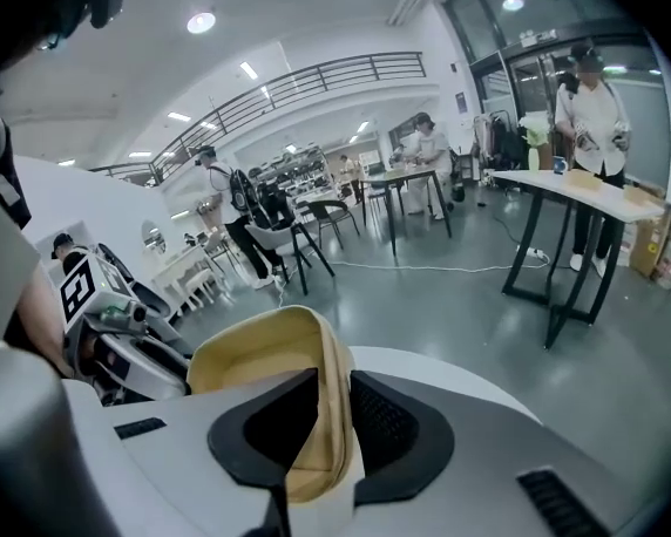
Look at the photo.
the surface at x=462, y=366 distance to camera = 26.1 in
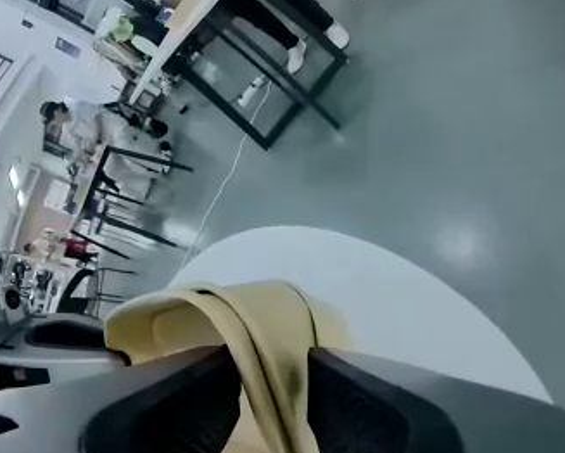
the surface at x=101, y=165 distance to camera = 60.6 in
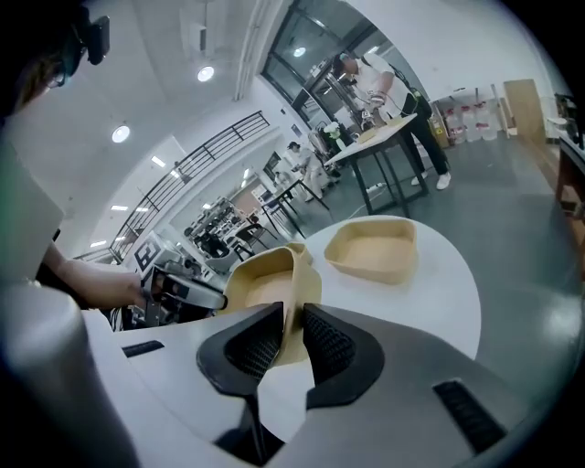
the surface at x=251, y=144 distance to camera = 170.5 in
